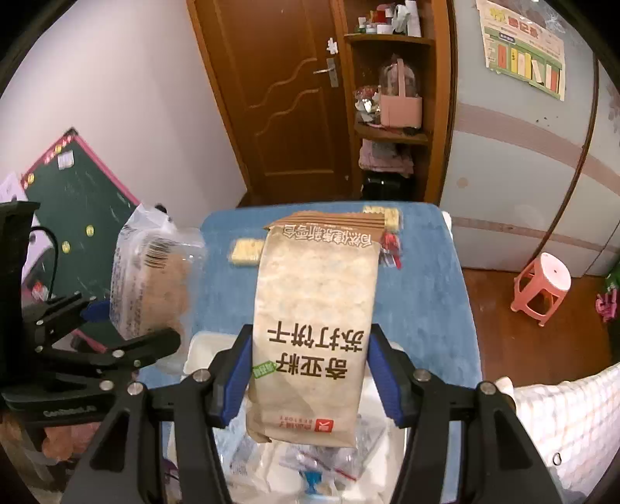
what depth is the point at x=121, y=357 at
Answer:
Looks like 8.9 centimetres.
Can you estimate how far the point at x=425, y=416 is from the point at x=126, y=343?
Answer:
Somewhere around 14.6 centimetres.
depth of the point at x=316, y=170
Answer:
Somewhere near 158.7 centimetres.
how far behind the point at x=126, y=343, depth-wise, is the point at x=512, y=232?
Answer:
Estimated 76.2 centimetres.
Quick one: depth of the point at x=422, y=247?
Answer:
Somewhere near 46.7 centimetres.
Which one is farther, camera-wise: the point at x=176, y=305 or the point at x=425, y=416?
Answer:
It's the point at x=176, y=305.
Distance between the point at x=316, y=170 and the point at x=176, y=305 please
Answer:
~162.7 centimetres
